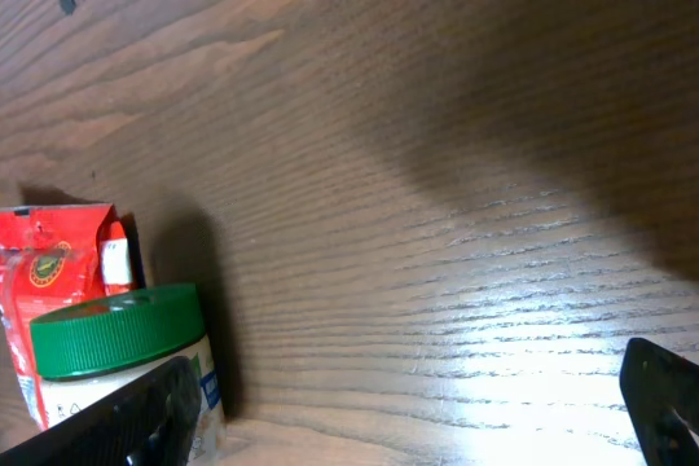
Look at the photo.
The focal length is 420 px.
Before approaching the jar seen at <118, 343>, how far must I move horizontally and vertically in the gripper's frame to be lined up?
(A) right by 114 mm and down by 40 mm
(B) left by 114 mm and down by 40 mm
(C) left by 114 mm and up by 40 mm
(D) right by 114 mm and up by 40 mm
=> B
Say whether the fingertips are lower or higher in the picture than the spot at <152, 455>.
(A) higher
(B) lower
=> A
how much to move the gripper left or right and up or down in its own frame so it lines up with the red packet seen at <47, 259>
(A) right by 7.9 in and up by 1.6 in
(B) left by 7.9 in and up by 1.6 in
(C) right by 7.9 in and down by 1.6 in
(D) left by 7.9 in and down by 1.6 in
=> D
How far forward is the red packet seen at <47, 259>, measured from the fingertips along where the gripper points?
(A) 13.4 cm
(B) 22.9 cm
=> A
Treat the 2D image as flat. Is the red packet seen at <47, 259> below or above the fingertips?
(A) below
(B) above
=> B
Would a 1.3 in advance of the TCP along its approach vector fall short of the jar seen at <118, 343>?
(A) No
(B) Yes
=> B
